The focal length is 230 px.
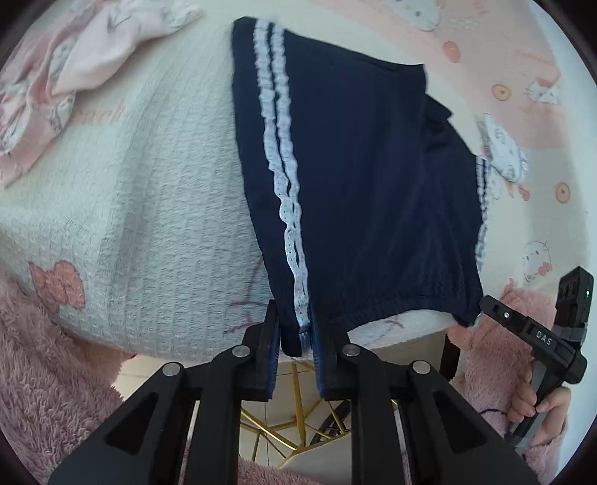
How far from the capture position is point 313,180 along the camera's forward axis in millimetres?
129

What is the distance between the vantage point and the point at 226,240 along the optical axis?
11.3 centimetres

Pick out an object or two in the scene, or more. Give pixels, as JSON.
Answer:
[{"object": "crumpled pink garment", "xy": [75, 75]}]

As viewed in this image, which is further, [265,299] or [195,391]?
[265,299]

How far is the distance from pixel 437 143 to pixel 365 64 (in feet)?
0.339

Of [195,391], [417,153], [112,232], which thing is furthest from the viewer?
[417,153]

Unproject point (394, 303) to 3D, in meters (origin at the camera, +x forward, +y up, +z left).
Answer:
(0.142, -0.038, -0.067)

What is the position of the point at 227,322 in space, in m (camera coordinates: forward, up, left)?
(0.108, -0.039, 0.035)

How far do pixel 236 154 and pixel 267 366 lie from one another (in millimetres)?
106

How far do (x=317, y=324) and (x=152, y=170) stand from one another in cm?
11.4

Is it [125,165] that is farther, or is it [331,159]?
[331,159]

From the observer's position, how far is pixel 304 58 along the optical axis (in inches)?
5.28

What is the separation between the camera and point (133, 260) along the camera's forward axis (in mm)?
95

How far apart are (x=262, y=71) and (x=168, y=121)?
0.070 meters

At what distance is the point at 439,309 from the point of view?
15.8cm

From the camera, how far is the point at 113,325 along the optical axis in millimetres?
88

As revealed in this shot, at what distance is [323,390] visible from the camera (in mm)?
63

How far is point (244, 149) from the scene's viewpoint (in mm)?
114
